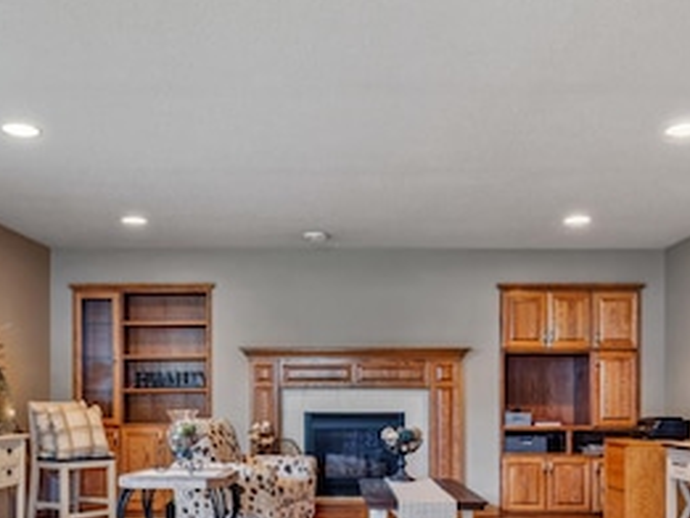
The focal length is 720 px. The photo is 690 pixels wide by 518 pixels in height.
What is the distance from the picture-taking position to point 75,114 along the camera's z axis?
12.0 ft

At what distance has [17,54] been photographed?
3018 mm

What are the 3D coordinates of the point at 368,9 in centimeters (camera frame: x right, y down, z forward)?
(9, -83, 266)

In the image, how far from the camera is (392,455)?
20.7 feet

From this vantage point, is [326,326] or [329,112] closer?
[329,112]

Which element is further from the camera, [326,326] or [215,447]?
[326,326]

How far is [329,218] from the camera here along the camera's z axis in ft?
18.6

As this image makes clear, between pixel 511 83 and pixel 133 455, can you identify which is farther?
pixel 133 455

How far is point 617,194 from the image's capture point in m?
4.99

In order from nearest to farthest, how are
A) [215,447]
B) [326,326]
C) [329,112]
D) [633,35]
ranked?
[633,35] → [329,112] → [215,447] → [326,326]

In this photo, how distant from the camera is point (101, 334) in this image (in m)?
7.03

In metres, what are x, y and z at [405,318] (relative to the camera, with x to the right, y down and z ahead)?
(0.58, 0.60, 6.83)

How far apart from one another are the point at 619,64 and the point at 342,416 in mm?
4414

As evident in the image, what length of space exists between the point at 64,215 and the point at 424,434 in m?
3.56

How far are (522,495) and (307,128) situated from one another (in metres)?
4.22

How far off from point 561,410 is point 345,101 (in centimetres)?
465

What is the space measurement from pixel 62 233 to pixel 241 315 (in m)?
1.70

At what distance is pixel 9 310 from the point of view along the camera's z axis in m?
6.08

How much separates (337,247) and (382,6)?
4207mm

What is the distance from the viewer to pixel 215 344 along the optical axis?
6.81m

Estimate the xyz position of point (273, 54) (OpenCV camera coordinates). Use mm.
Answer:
(-274, -770, 3008)

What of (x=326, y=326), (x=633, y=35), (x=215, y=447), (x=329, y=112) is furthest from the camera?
(x=326, y=326)

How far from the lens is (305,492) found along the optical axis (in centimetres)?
551
